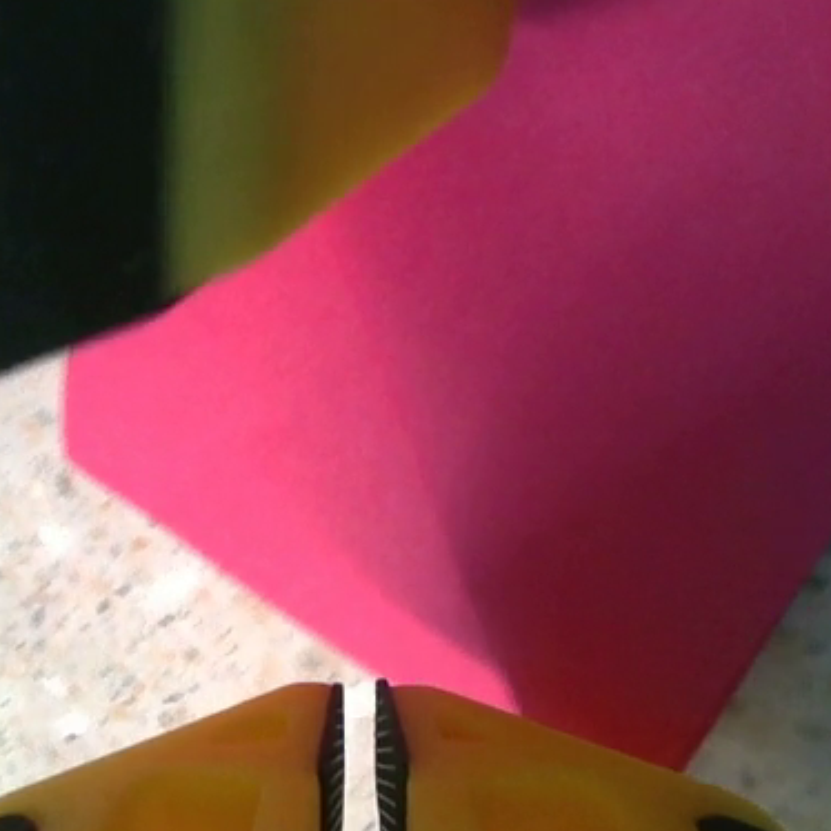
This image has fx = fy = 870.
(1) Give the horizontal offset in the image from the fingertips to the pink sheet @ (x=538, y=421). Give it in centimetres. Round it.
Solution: Right: 2 cm
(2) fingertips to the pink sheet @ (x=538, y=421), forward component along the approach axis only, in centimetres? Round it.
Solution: 1 cm
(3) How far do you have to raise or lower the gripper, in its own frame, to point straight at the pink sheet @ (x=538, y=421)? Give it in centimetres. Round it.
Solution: Up: 3 cm
